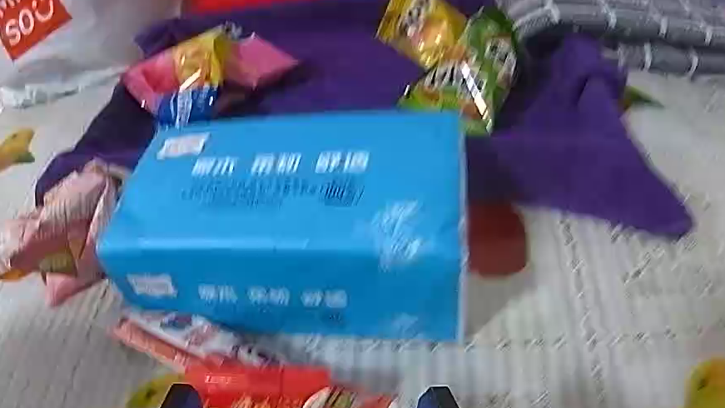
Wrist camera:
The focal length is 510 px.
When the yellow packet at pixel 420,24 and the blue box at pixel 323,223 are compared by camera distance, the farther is the yellow packet.
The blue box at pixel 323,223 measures ten centimetres across.
